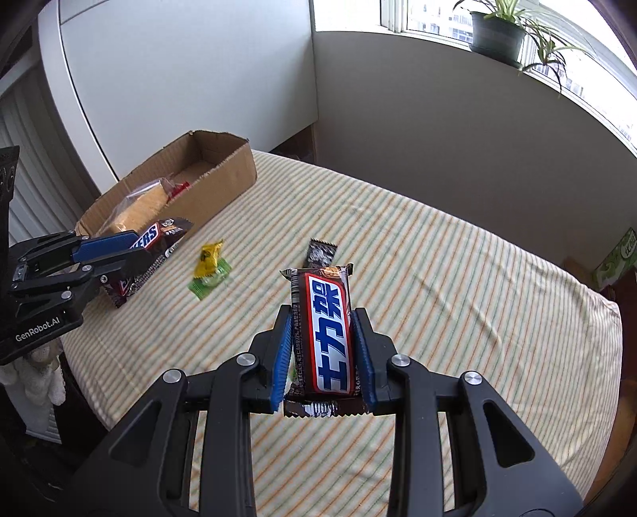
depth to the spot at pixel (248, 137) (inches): 21.5
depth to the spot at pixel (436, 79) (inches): 17.4
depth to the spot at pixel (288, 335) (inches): 3.9
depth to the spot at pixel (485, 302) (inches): 7.8
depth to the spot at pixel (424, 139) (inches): 23.0
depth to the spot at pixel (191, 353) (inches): 7.2
